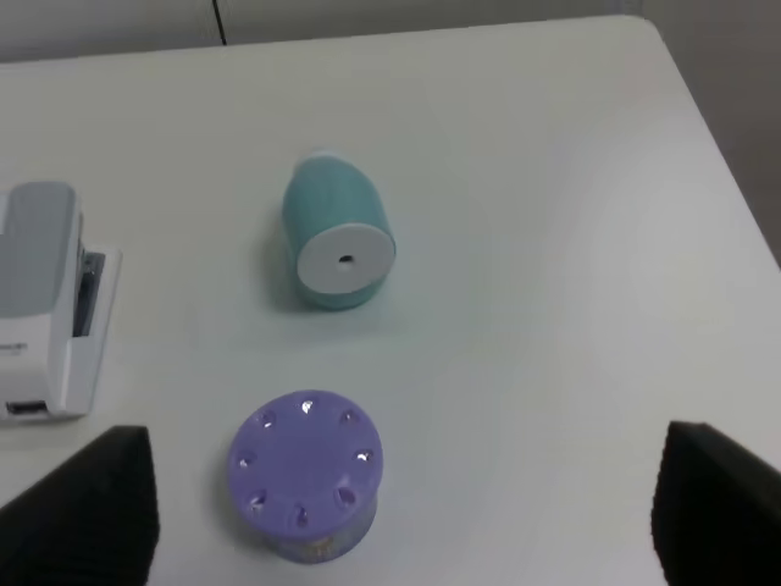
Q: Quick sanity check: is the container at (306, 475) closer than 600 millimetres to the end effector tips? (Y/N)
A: Y
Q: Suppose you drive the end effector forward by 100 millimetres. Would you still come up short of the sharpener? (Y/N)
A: Y
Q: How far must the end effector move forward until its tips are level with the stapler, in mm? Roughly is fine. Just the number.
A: 278
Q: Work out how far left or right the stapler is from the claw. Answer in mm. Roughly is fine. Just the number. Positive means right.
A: -192
